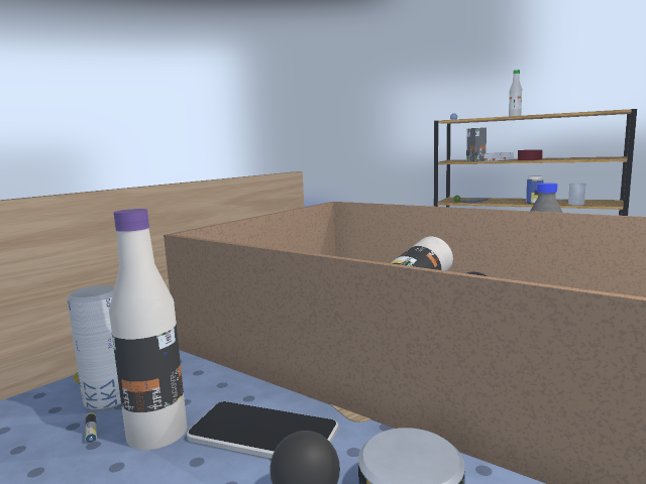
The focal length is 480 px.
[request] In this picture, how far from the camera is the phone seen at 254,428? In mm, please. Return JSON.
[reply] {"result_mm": 485}
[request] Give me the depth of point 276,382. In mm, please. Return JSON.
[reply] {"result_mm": 586}
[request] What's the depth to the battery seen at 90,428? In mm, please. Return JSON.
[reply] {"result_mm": 493}
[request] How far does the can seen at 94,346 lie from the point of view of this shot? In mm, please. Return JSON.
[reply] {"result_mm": 526}
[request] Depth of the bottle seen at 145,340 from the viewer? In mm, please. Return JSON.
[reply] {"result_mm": 450}
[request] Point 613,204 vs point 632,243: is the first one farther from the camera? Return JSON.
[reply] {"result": true}
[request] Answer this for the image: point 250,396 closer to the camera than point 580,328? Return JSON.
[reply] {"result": false}
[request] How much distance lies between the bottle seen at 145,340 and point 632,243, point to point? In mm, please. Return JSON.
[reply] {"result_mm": 642}
